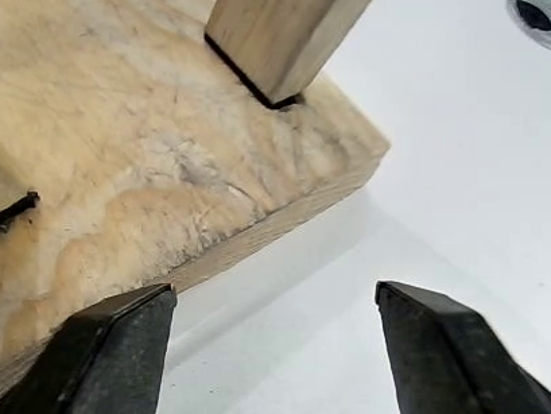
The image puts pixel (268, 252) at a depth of 5.7 in.
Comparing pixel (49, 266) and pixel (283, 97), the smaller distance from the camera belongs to pixel (49, 266).
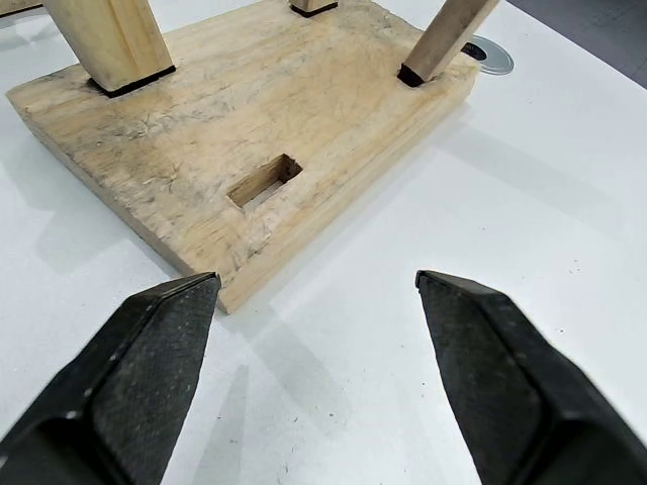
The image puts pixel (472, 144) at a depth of 8.2 in.
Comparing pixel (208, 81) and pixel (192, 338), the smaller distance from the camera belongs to pixel (192, 338).
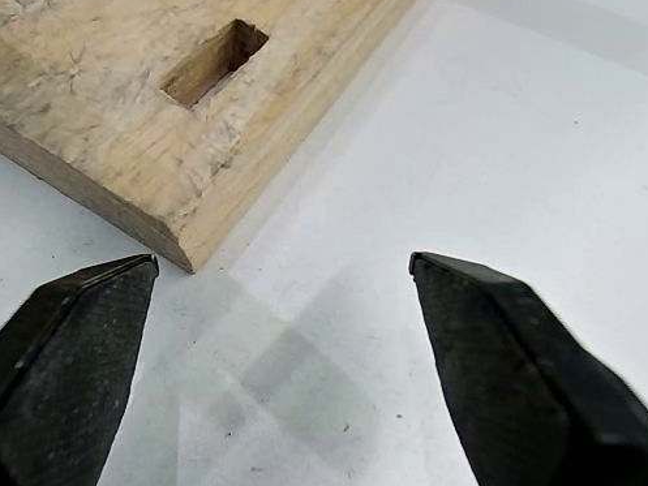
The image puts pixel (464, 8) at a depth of 7.7 in.
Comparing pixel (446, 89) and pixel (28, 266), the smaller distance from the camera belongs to pixel (28, 266).
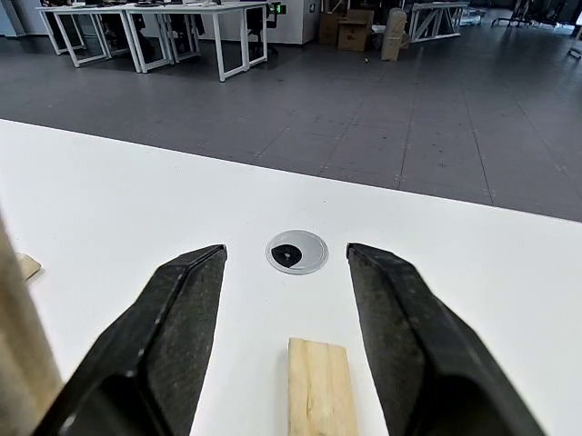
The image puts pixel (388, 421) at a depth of 2.7 in.
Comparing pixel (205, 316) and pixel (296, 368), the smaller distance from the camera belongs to pixel (205, 316).
